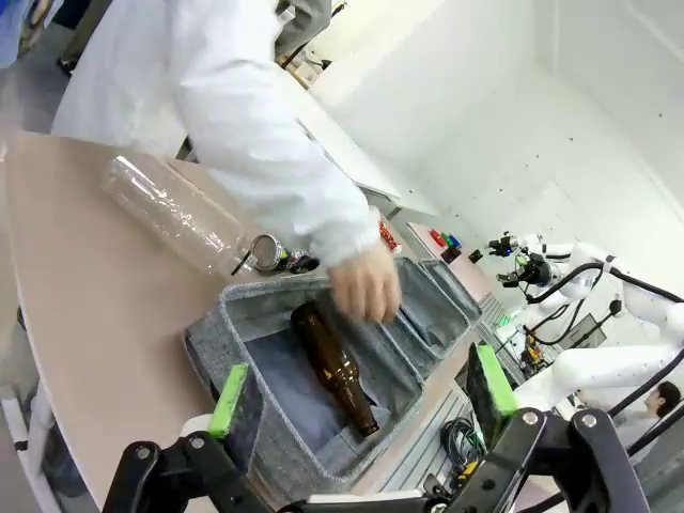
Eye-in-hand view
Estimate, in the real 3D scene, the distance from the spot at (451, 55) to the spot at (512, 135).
56 in
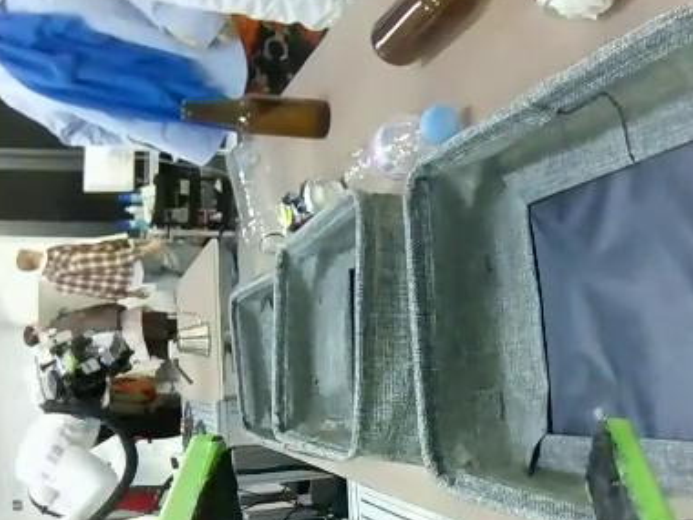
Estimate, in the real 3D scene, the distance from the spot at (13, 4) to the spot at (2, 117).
189 in
